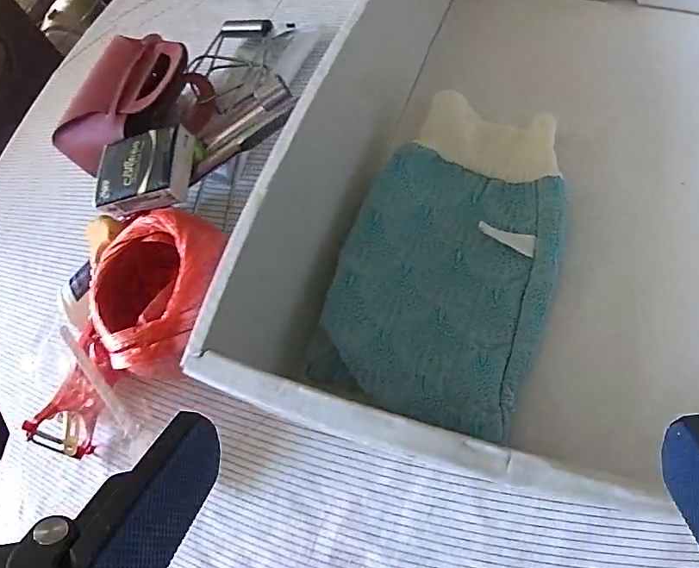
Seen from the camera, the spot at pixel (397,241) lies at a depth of 313 mm.
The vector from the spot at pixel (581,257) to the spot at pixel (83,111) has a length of 384 mm.
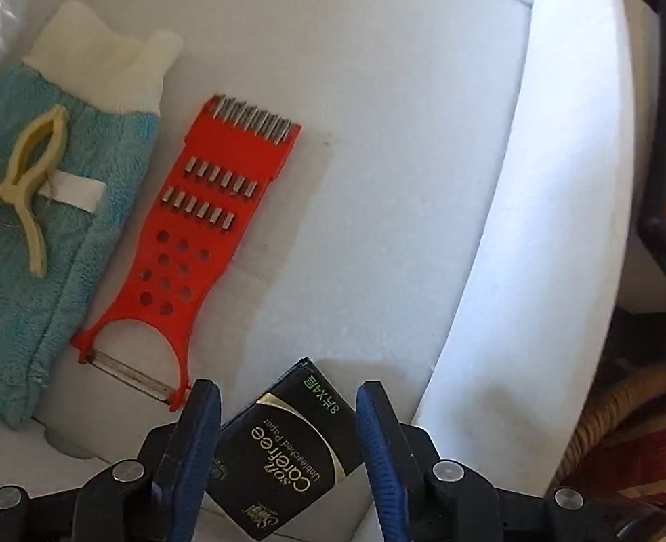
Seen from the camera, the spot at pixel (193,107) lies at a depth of 244 mm.
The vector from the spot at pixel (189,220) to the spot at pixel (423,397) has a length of 171 mm.
